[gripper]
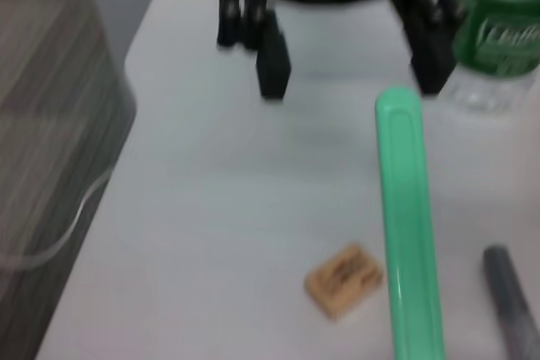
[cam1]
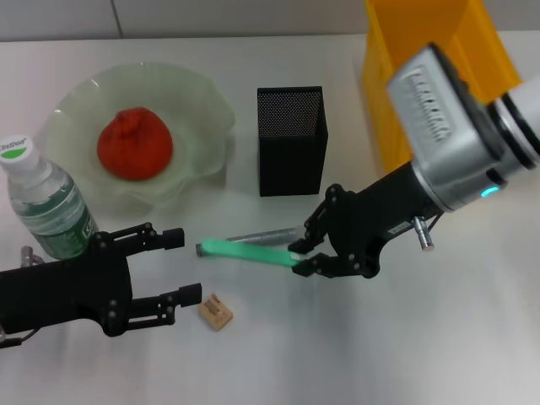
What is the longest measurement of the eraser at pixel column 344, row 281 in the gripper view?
35 mm
